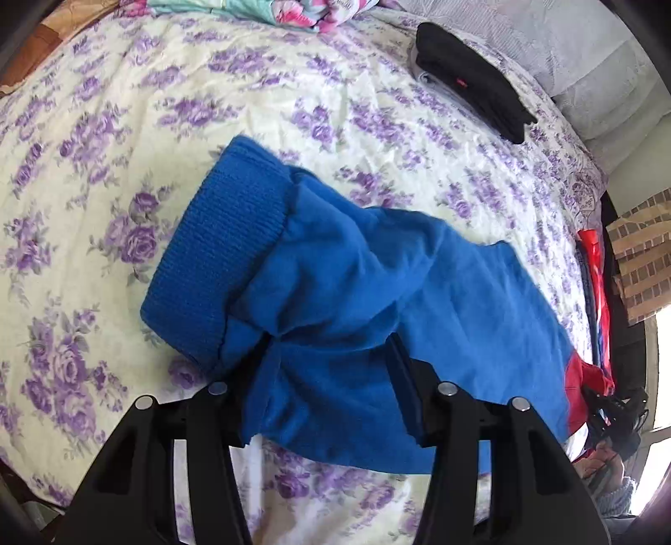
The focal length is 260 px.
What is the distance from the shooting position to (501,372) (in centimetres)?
16.9

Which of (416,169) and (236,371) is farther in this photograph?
(416,169)

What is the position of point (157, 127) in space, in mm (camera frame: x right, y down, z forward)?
(-119, -102, 124)

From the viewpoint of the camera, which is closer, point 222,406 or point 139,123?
point 222,406

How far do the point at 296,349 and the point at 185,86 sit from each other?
21.7 centimetres

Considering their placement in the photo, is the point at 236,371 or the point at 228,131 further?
the point at 228,131

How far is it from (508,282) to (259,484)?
0.246 meters

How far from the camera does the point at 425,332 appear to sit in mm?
147

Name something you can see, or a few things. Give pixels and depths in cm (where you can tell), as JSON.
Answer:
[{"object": "pillow", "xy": [587, 75]}, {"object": "ribbed blue cuff", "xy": [218, 251], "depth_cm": 7.8}, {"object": "bed", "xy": [105, 167]}]

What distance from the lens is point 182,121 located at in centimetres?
13.2

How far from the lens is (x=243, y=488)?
0.292ft

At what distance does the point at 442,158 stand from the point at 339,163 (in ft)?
0.462

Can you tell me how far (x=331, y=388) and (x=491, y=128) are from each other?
0.516m

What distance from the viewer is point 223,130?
140 millimetres

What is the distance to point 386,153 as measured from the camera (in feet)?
0.687

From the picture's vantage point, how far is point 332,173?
6.95 inches

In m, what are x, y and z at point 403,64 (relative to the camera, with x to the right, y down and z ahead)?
(0.122, -0.360, 0.317)

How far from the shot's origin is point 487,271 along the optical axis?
181 millimetres
